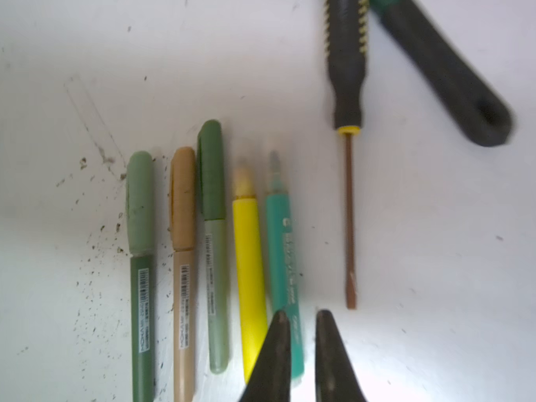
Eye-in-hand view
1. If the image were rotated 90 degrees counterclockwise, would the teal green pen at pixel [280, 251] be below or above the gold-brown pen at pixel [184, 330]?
above
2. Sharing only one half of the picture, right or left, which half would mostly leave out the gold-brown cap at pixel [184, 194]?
right
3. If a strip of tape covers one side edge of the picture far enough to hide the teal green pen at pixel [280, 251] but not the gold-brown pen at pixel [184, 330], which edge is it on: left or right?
right
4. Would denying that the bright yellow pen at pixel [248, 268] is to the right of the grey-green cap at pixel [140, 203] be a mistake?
yes
